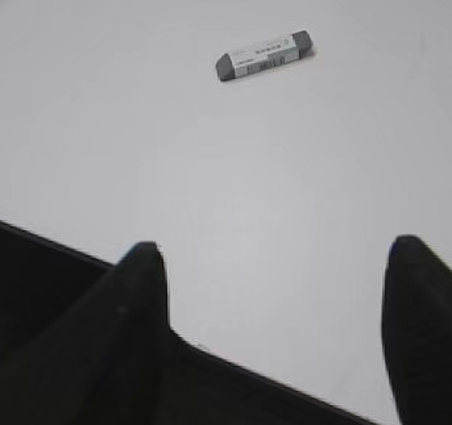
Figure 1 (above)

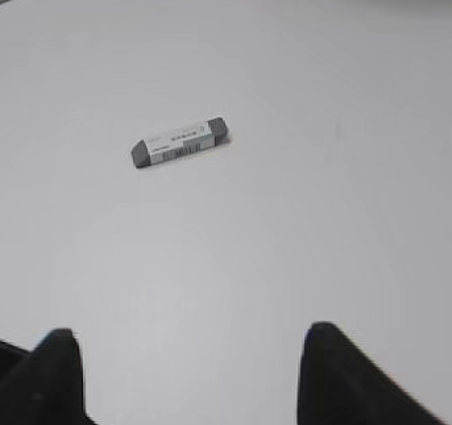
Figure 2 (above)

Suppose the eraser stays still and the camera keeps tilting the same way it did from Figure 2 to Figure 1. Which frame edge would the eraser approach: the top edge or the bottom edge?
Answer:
The top edge.
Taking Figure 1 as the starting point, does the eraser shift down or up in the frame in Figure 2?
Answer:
Down.
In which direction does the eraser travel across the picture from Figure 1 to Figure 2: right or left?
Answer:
Left.
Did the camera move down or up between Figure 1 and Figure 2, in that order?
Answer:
Up.
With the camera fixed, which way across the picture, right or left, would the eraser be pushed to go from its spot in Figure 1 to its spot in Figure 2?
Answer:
Left.
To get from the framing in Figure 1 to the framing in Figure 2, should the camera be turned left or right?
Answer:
Right.
